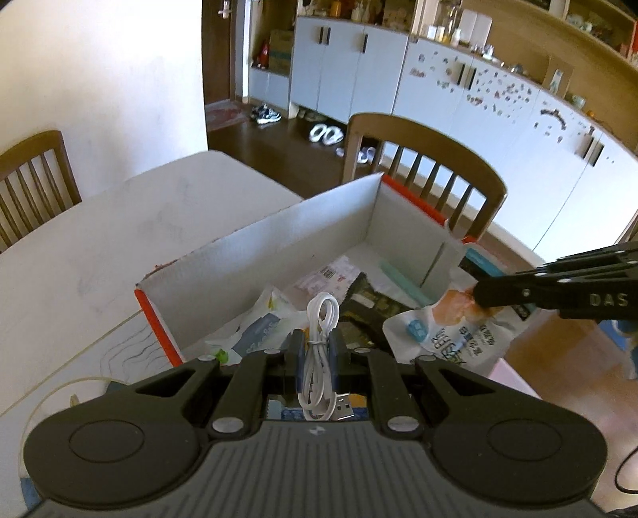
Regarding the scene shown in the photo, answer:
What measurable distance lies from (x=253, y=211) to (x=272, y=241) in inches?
6.77

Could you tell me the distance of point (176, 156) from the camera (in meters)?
1.13

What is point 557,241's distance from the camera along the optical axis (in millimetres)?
1368

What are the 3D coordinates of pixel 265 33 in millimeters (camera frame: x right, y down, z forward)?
(-472, -2157, 2131)

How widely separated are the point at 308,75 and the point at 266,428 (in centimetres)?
249.6

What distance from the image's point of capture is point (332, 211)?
0.999ft

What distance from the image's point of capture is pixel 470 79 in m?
1.26

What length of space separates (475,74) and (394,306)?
1666mm

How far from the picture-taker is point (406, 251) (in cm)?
34.4

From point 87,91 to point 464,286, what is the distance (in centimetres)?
117.4

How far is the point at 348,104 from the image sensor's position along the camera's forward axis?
1947 mm

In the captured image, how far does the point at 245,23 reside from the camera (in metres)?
2.03

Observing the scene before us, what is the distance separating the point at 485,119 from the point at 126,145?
1.77 metres

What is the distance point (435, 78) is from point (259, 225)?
1734mm

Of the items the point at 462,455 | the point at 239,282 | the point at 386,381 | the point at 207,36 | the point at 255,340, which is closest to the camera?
the point at 462,455

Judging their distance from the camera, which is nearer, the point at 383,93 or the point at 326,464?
the point at 326,464

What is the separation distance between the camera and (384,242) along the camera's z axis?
1.201 feet

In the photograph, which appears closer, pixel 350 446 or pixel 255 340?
pixel 350 446

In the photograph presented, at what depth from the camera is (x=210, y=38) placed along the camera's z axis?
2061mm

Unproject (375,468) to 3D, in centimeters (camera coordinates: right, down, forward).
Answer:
(1.1, 3.9, 4.6)

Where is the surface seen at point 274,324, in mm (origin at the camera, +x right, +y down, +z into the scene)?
(-34, 48, 240)

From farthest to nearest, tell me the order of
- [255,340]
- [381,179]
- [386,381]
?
1. [381,179]
2. [255,340]
3. [386,381]

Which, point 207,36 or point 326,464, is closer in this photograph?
point 326,464
